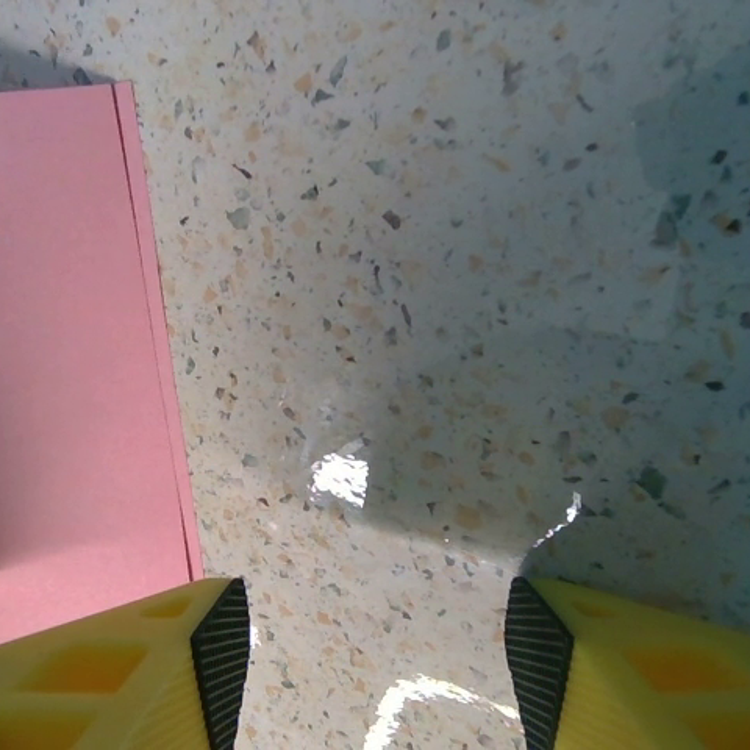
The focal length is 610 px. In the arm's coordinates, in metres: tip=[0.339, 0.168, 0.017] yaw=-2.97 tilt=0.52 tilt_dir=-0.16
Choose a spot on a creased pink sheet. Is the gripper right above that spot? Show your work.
Creased pink sheet: pixel (25, 433)
Where the gripper would land: (406, 574)
Gap right in the image: about -0.085 m
Gap up in the image: about 0.014 m
Image right, in the arm's axes = (cos(yaw), sin(yaw)) = (cos(-2.97), sin(-2.97)) = (-0.985, -0.171)
Image up, in the arm's axes = (-sin(yaw), cos(yaw)) = (0.171, -0.985)
Move = gap right * image right + gap up * image up = -0.085 * (-0.985, -0.171) + 0.014 * (0.171, -0.985) = (0.086, 0.001) m
Target = tip + move = (0.339, 0.168) + (0.086, 0.001) = (0.425, 0.169) m
Length of the move = sqrt(0.086^2 + 0.001^2) = 0.086 m
Lined up (within 0.02 m)? 0.086 >= 0.02, so no
